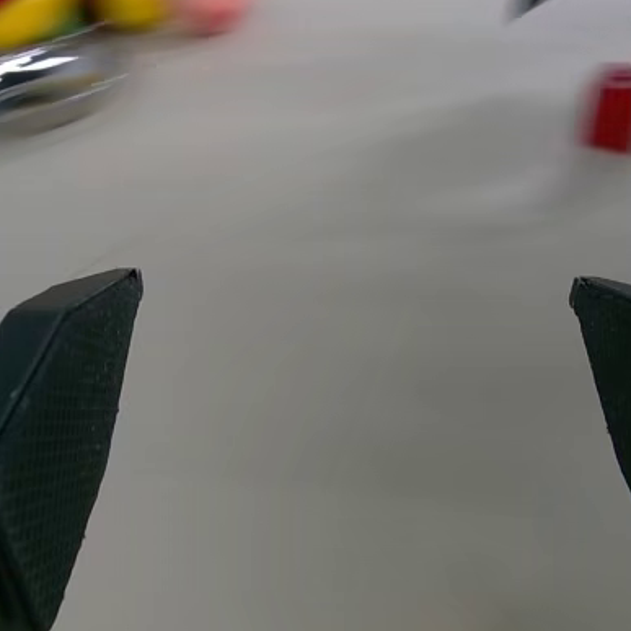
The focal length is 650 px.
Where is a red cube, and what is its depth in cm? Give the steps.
Position in the image: (620, 110)
Edges: (609, 150), (629, 67)
Span in pixels = sqrt((629 - 609)**2 + (150 - 67)**2) = 85 px
Actual span ~ 4.5 cm
Depth = focal length * actual span / span in pixels = 650 * 4.5 / 85 = 34.4 cm
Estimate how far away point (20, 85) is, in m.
0.50
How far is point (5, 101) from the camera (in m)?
0.49
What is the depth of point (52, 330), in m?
0.07
